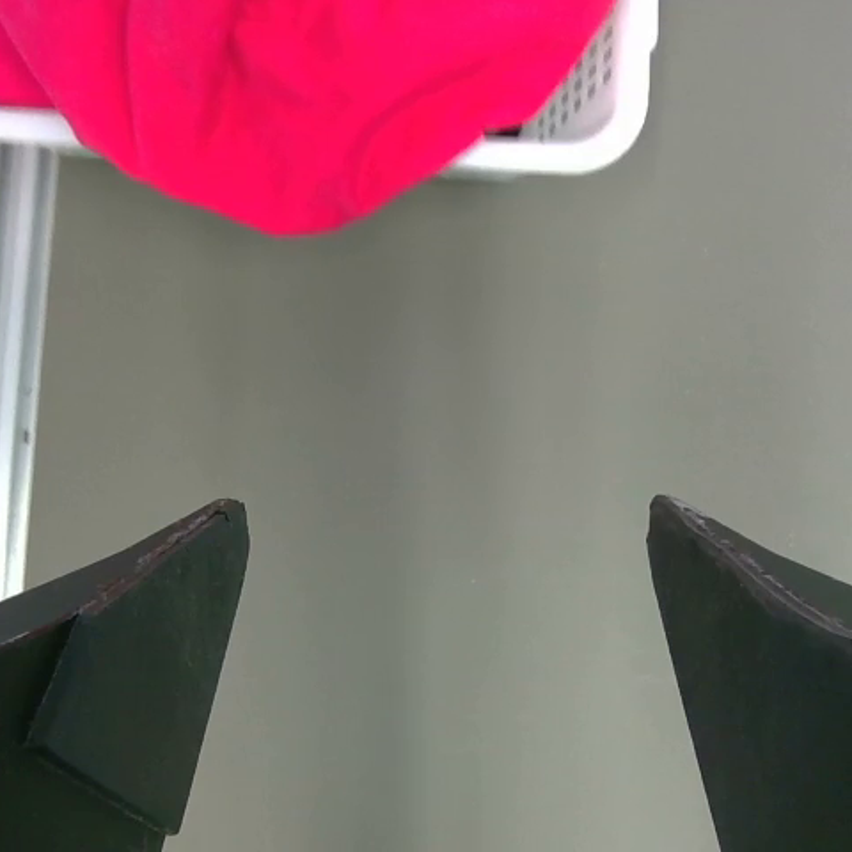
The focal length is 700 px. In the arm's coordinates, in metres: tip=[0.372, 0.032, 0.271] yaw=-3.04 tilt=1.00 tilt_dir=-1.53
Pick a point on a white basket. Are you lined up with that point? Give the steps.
White basket: pixel (591, 123)
Going straight down, the gripper lands at: (411, 517)
Offset right in the picture ≈ 0.084 m
Offset up in the picture ≈ 0.186 m
Picture right, in the arm's axes = (cos(yaw), sin(yaw)) = (cos(-3.04), sin(-3.04)) = (-0.995, -0.101)
Picture up, in the arm's axes = (-sin(yaw), cos(yaw)) = (0.101, -0.995)
Move = offset right × picture right + offset up × picture up = 0.084 × (-0.995, -0.101) + 0.186 × (0.101, -0.995) = (-0.065, -0.194) m
New position = tip + move = (0.372, 0.032) + (-0.065, -0.194) = (0.307, -0.162) m
Length of the move = √((-0.065)² + (-0.194)²) = 0.205 m
Lined up (within 0.02 m)? 0.205 ≥ 0.02, so no
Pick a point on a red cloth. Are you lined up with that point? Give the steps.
Red cloth: pixel (286, 116)
Going straight down, the gripper lands at: (411, 517)
Offset right in the picture ≈ -0.052 m
Offset up in the picture ≈ 0.156 m
Picture right, in the arm's axes = (cos(yaw), sin(yaw)) = (cos(-3.04), sin(-3.04)) = (-0.995, -0.101)
Picture up, in the arm's axes = (-sin(yaw), cos(yaw)) = (0.101, -0.995)
Move = offset right × picture right + offset up × picture up = -0.052 × (-0.995, -0.101) + 0.156 × (0.101, -0.995) = (0.067, -0.150) m
New position = tip + move = (0.372, 0.032) + (0.067, -0.150) = (0.439, -0.118) m
Length of the move = √(0.067² + (-0.150)²) = 0.164 m
Lined up (within 0.02 m)? 0.164 ≥ 0.02, so no
